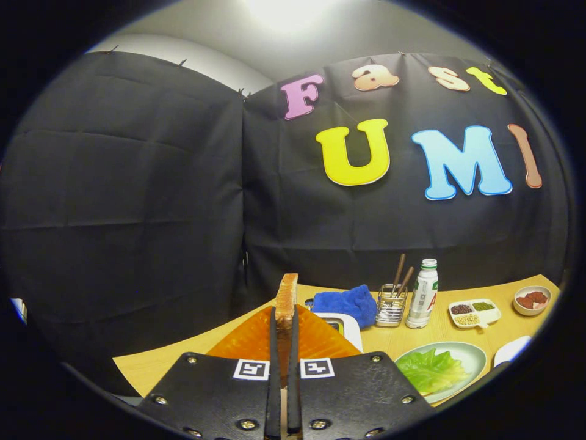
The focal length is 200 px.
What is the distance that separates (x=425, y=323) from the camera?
0.352 m

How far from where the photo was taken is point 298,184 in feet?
2.864

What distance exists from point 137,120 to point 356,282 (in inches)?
47.18

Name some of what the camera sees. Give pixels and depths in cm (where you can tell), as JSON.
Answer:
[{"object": "blue cloth", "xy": [345, 303], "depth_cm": 48.0}, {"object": "white appliance", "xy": [346, 327], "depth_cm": 20.8}, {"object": "white bottle", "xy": [423, 293], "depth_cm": 35.7}, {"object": "leafy greens", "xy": [430, 370]}, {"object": "pale green plate", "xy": [475, 354]}, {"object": "small bowl", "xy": [531, 299]}]

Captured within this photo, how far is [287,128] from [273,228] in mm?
589

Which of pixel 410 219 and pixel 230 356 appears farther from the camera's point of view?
pixel 410 219

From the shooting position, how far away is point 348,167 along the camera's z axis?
0.751m

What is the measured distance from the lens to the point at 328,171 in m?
0.801

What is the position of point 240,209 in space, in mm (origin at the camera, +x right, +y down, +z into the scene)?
(-272, -65, 1019)

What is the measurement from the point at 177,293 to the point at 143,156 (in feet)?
2.179

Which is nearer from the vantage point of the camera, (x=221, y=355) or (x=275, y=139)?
(x=221, y=355)

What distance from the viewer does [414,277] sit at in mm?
590

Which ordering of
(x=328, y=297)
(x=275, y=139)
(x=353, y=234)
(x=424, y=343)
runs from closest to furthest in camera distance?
(x=424, y=343) → (x=328, y=297) → (x=353, y=234) → (x=275, y=139)

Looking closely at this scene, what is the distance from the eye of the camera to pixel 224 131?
951mm

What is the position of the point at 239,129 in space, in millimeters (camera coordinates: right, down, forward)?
(-311, -620, 1044)

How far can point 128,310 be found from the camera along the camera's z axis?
489 mm

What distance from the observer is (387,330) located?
1.291ft

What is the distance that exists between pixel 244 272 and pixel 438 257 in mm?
916
